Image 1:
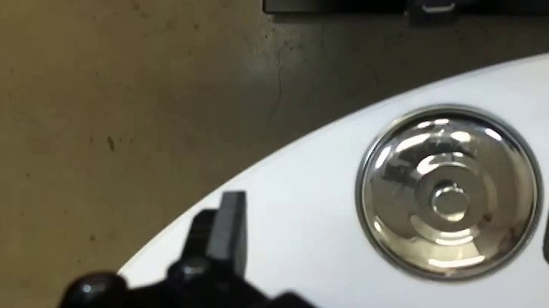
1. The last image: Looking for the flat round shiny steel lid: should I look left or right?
right
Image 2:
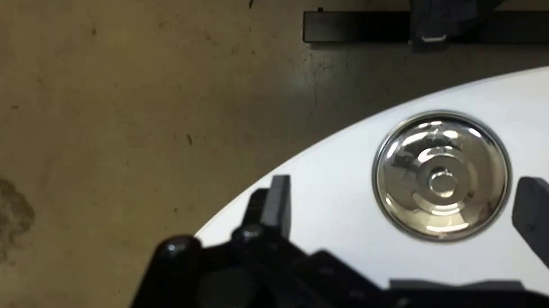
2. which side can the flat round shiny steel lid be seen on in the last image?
right
